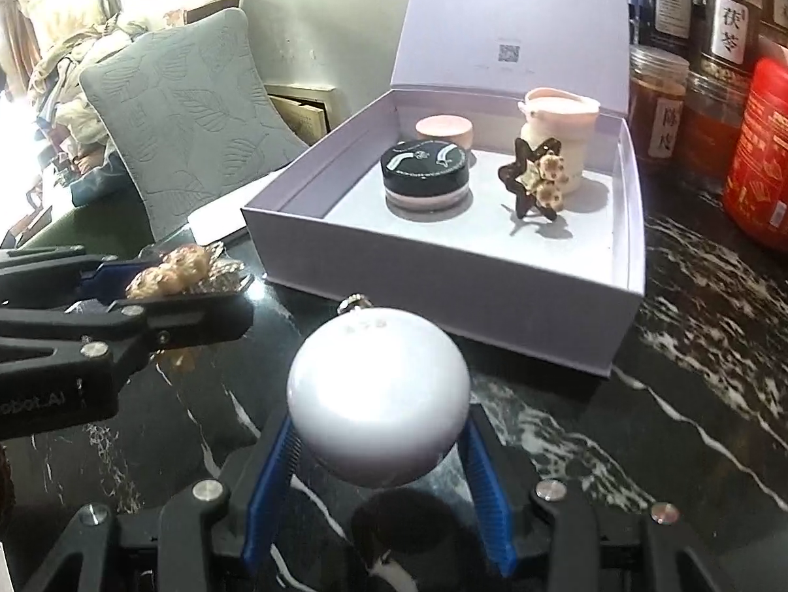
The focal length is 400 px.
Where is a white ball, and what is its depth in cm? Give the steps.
Position in the image: (378, 387)
Edges: (323, 325), (437, 464)
Apparent span = √((437 - 323)² + (464 - 325)²) = 180 px
True span ≈ 4.8 cm
Depth = focal length · true span / apparent span = 400 · 4.8 / 180 = 10.7 cm
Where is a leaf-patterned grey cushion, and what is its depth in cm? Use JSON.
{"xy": [189, 116], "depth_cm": 76.2}
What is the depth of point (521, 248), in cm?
25.4
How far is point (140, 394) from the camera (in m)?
0.218
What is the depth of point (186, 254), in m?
0.130
